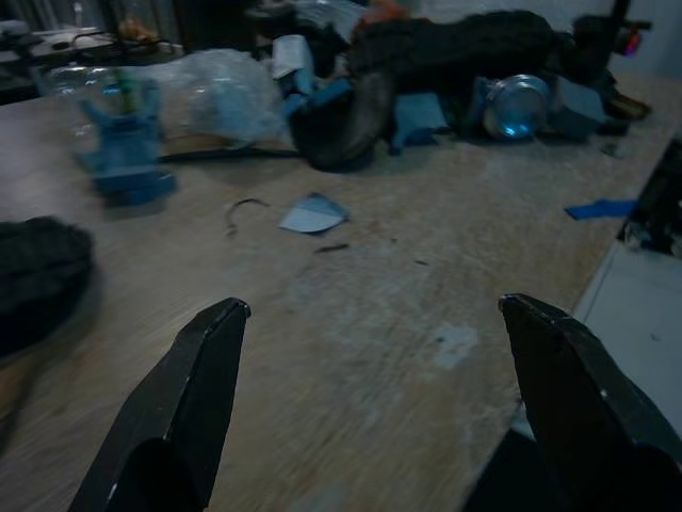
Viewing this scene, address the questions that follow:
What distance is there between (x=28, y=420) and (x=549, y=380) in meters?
0.23

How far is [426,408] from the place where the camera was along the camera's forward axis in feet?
0.66

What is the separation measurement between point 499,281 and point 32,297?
267 mm

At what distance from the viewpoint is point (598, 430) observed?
71 millimetres

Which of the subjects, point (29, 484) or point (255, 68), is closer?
point (29, 484)

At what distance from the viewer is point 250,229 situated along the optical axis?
1.078 feet

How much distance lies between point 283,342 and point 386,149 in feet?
0.86

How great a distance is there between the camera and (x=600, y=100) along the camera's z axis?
48.0 centimetres

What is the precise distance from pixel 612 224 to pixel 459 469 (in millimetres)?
237

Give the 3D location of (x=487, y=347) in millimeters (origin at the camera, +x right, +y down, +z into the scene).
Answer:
(75, 49, 231)

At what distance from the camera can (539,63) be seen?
472mm

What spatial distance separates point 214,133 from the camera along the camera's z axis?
0.42m

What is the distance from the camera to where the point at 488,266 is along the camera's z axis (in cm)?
28.5

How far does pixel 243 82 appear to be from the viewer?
422 mm

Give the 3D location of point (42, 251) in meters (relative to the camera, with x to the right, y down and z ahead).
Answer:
(-0.182, -0.001, 0.260)

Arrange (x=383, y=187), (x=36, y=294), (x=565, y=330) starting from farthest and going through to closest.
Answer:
1. (x=383, y=187)
2. (x=36, y=294)
3. (x=565, y=330)

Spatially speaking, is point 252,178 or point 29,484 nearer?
point 29,484
